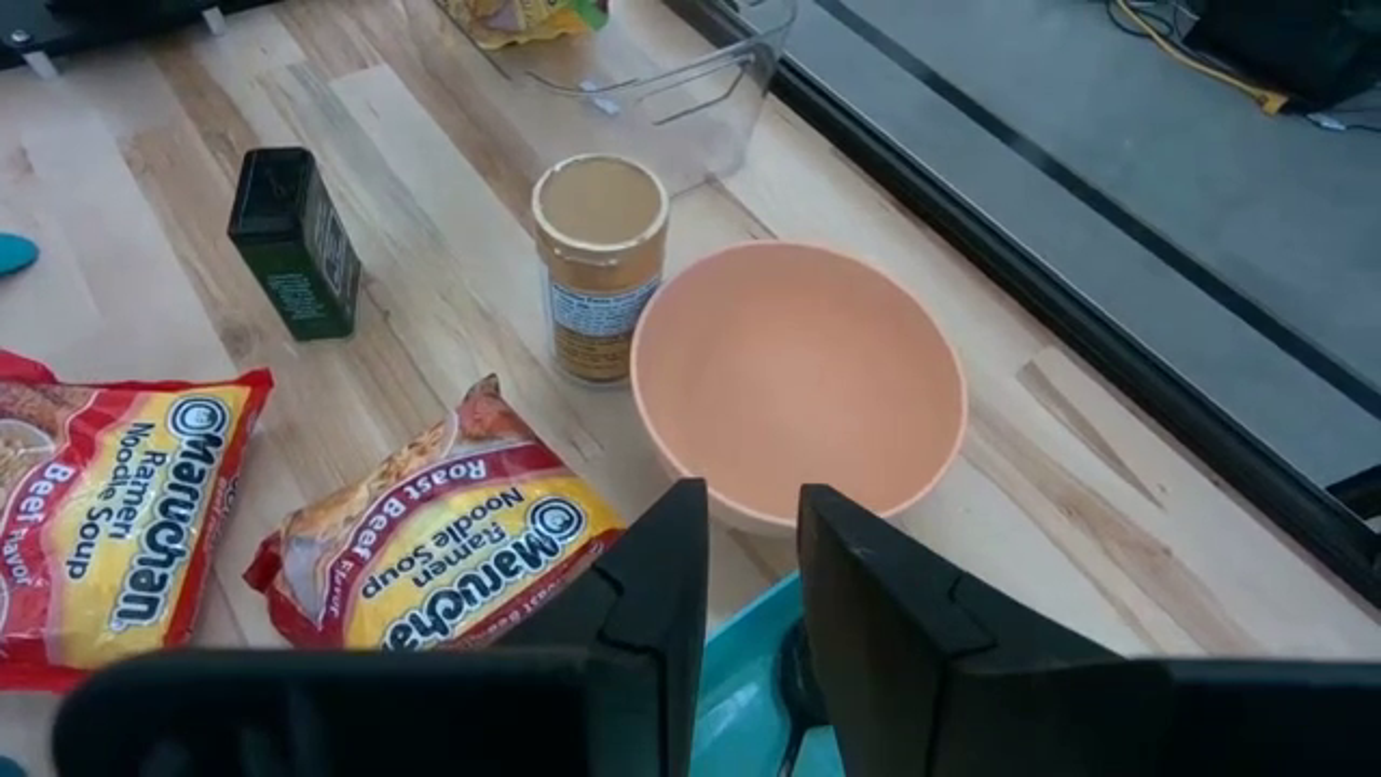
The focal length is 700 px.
- Would the dark green box at pixel (296, 240) have to move leftward in the picture to reach its centre?
- no
- In a left-right mirrored copy of this photo, which side shows the dark green box at pixel (296, 240), left or right?
- right
